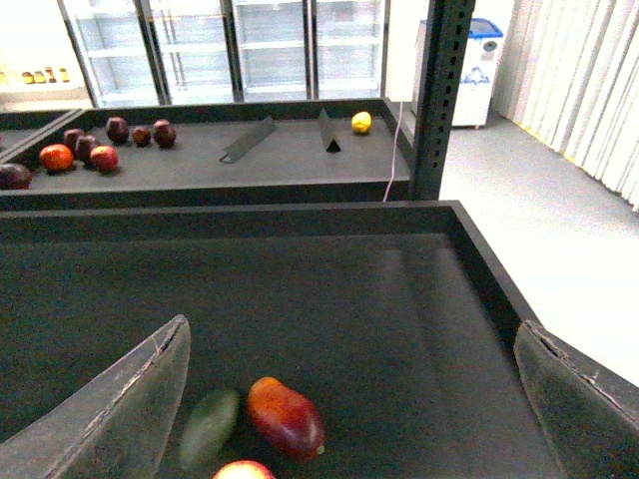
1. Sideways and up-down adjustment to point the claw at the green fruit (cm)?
left 13.4 cm; down 34.3 cm
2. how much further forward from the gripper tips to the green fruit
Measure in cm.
21.8 cm
